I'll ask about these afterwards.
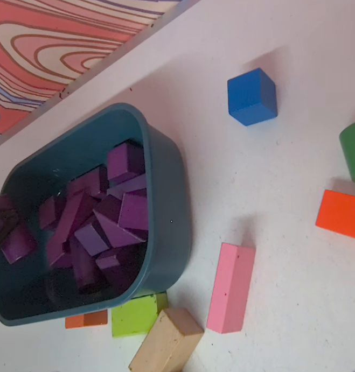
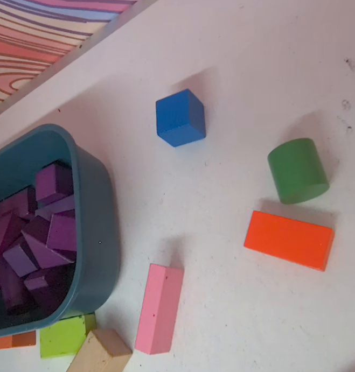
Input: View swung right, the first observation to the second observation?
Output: Yes.
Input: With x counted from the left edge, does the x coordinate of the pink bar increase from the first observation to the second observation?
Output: No.
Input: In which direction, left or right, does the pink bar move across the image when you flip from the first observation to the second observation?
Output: Left.
